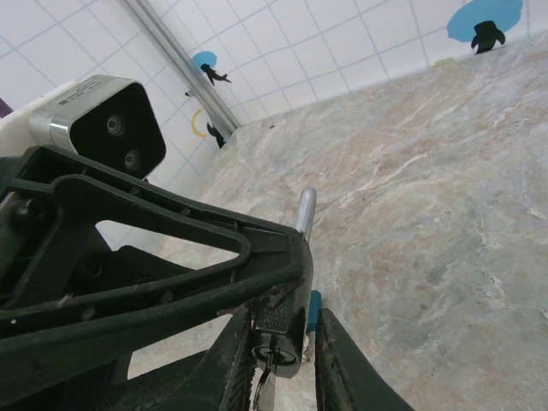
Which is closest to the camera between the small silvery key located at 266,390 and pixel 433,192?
small silvery key located at 266,390
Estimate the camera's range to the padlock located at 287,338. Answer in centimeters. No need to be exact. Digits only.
8
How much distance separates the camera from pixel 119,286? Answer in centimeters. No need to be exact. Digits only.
12
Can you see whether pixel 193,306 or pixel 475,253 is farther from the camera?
pixel 475,253
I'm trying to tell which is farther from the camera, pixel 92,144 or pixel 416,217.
pixel 416,217
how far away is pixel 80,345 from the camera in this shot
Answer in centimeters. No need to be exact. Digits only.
6
